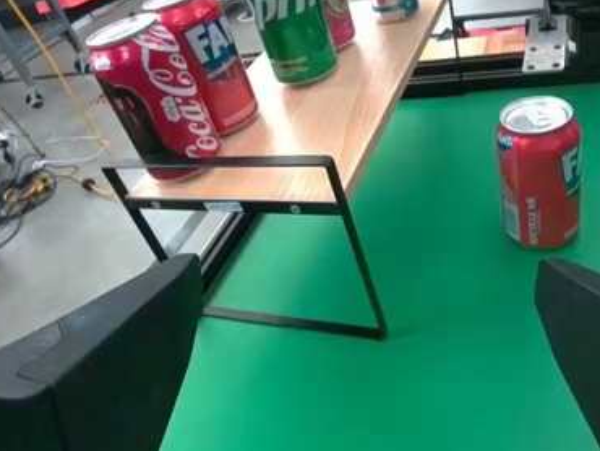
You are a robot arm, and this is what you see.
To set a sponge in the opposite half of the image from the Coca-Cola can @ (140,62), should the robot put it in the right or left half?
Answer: Right.
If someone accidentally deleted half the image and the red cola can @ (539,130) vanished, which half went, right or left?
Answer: Right.
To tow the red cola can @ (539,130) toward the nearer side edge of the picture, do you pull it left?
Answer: No.
